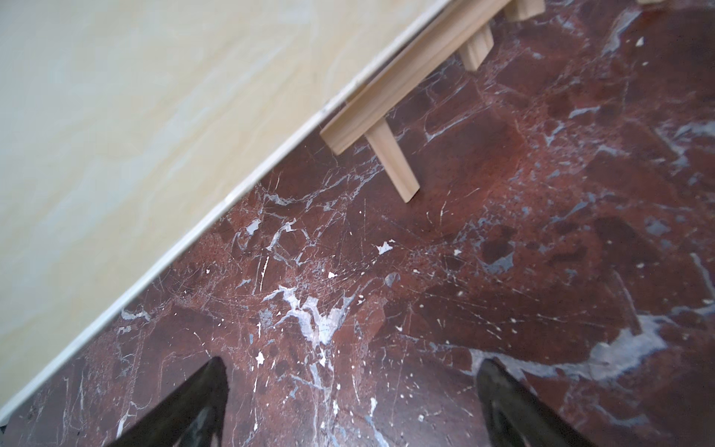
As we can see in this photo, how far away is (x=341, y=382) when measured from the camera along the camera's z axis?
18.0 centimetres

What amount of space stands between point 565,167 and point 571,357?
10.0cm

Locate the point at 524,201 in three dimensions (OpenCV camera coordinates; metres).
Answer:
(0.110, -0.014, 0.158)

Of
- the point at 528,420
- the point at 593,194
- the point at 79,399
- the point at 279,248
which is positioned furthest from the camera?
the point at 79,399

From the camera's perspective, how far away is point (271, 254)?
25.1 cm

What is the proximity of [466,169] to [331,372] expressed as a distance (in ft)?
0.557

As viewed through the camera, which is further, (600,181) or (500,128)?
(500,128)

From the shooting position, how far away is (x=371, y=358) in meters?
0.174

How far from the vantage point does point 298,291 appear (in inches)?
8.72

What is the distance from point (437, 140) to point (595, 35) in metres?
0.112

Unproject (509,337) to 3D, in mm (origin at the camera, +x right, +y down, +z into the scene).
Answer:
(90, 59, 141)

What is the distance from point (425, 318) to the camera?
6.50 inches

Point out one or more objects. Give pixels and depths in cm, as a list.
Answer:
- ledge (403, 81): 12.0 cm

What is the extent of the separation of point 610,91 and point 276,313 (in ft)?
0.918

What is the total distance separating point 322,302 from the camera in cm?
20.7

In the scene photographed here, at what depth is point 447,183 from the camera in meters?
0.185

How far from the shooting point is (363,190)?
22.0cm

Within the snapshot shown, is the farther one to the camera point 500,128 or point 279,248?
point 279,248
